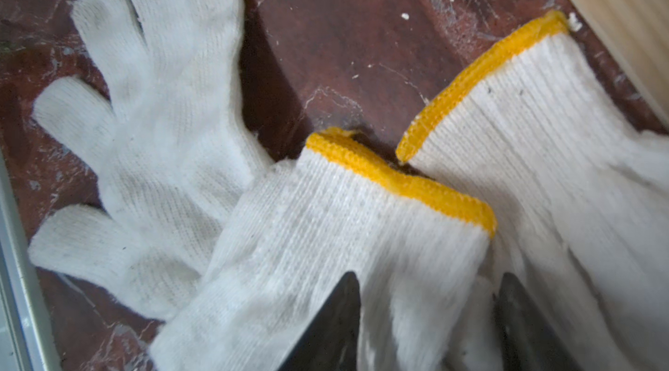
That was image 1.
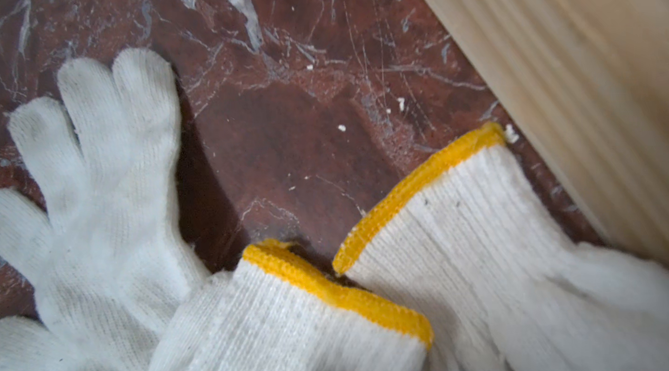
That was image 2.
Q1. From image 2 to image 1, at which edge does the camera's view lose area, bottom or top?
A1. top

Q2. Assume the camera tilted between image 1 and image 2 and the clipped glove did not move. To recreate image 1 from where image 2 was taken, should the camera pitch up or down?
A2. down

